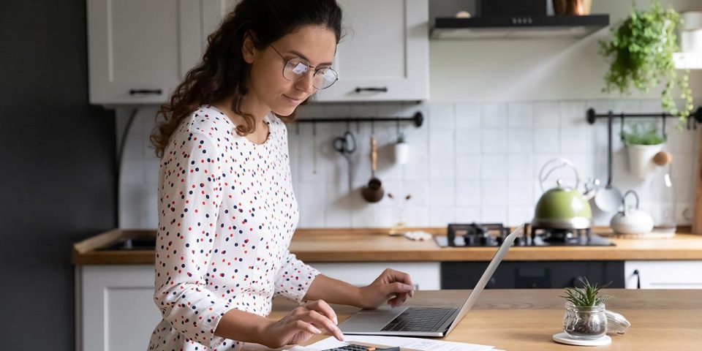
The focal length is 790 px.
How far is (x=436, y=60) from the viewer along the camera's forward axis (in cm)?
366

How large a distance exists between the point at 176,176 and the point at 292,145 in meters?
2.25

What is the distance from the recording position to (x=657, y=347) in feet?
4.79

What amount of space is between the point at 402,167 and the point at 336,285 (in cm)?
183

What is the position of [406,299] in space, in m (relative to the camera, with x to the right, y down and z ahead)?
(0.13, 0.30, 1.92)

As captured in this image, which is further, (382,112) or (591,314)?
(382,112)

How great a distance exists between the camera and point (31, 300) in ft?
9.00

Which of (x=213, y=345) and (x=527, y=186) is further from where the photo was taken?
(x=527, y=186)

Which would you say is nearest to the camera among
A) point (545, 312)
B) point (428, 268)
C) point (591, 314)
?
point (591, 314)

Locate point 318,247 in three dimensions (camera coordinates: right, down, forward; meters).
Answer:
(-0.13, 0.29, 3.17)

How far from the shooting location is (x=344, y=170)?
3707 mm

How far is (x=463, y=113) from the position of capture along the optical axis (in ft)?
12.0

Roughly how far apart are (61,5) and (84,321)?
1.24 meters

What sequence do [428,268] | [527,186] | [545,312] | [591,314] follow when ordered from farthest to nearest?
[527,186] > [428,268] > [545,312] > [591,314]

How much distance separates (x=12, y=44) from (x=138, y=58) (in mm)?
776

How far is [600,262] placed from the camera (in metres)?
3.05

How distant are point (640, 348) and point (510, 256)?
158 cm

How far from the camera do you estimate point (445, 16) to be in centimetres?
362

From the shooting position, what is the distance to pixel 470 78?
366cm

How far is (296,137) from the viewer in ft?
12.2

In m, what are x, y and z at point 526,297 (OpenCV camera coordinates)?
(0.44, 0.30, 1.97)

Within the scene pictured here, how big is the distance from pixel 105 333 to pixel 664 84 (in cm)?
265
